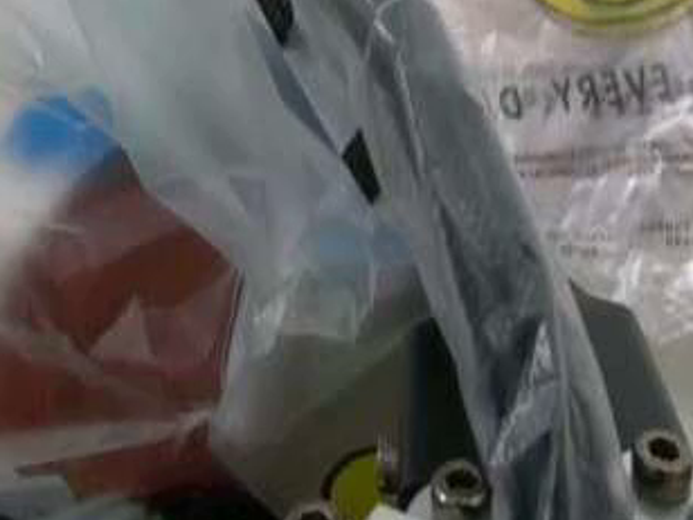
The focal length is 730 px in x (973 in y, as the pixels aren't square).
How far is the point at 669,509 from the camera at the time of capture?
0.286ft

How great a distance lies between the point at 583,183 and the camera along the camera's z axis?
0.402 m

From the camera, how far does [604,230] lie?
0.397 metres

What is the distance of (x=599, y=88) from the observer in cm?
39.2

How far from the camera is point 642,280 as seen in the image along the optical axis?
0.386 meters

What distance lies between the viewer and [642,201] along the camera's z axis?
0.384 metres

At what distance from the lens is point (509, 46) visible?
16.31 inches

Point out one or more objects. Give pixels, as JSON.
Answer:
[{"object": "bag", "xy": [138, 14]}]
